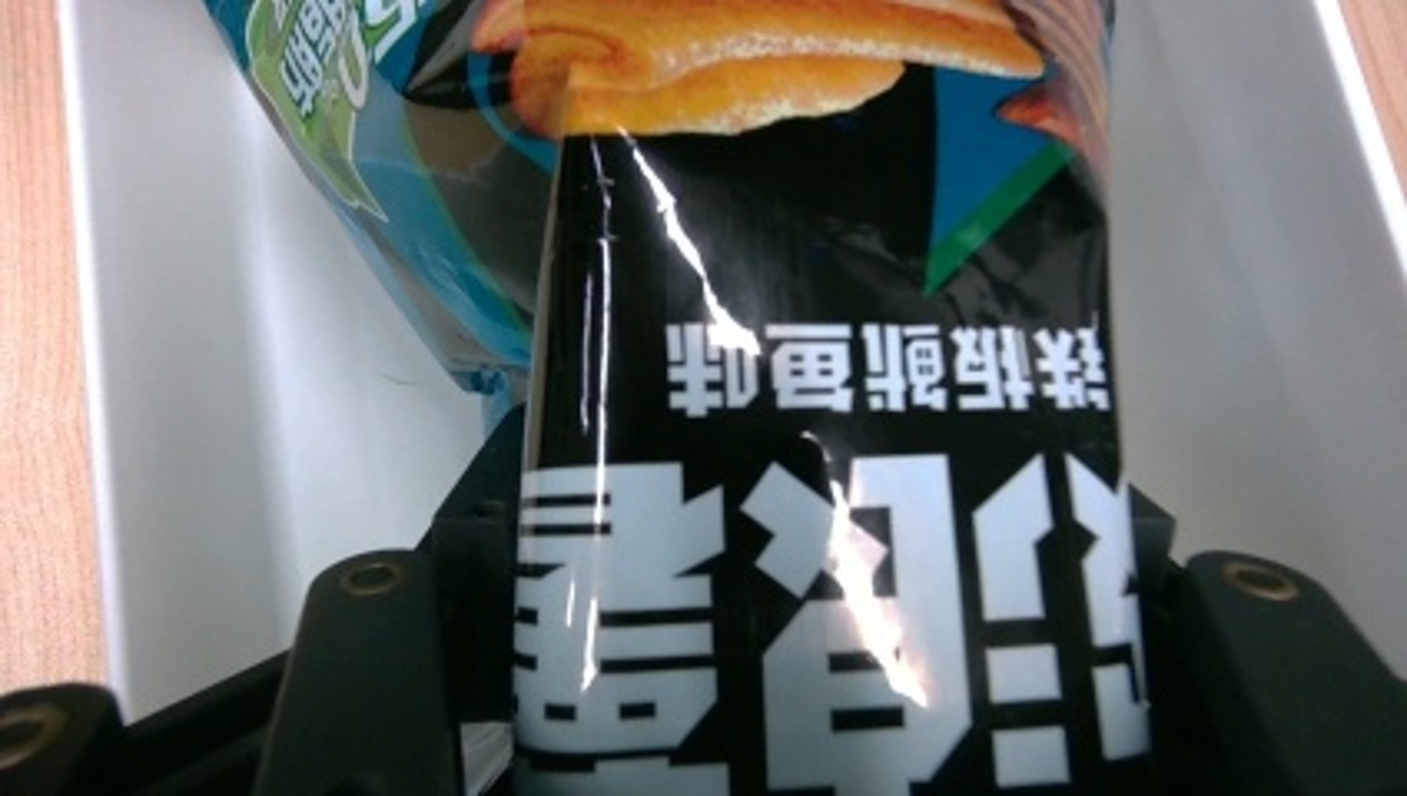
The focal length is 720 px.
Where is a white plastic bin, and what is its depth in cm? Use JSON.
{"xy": [290, 432], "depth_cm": 14.7}
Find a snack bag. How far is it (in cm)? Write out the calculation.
Location: (827, 618)
Edges: (528, 410), (1108, 381)
Size in the image = √((1108 − 528)² + (410 − 381)²) = 581 px
Physical size ≈ 5.1 cm
Distance = focal length × physical size ÷ size in the image = 720 × 5.1 ÷ 581 = 6.3 cm
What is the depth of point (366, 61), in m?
0.07
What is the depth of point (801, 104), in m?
0.06
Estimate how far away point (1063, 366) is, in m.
0.06
